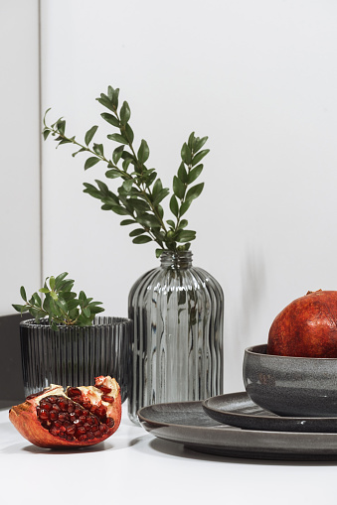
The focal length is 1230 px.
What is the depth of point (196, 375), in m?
1.173
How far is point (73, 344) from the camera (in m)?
1.144
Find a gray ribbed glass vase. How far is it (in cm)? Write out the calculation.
Position in the image: (176, 334)
Opposite edges: (168, 400), (184, 251)
Size in pixels = sqrt((184 - 168)^2 + (400 - 251)^2) = 150 px
Real size ≈ 14.4 cm
Distance = focal length * real size / size in pixels = 1230 * 14.4 / 150 = 118.1 cm
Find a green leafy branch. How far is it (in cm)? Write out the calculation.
Position in the image: (138, 178)
Opposite edges: (47, 110), (192, 239)
Size in pixels = sqrt((192 - 47)^2 + (239 - 110)^2) = 194 px
Real size ≈ 18.9 cm
Distance = focal length * real size / size in pixels = 1230 * 18.9 / 194 = 119.8 cm
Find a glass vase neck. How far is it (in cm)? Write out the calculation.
Position in the image: (176, 259)
Opposite edges: (160, 260), (191, 259)
Size in pixels = sqrt((191 - 160)^2 + (260 - 259)^2) = 31 px
Real size ≈ 3.0 cm
Distance = focal length * real size / size in pixels = 1230 * 3.0 / 31 = 119.0 cm
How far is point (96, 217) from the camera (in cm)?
136.7
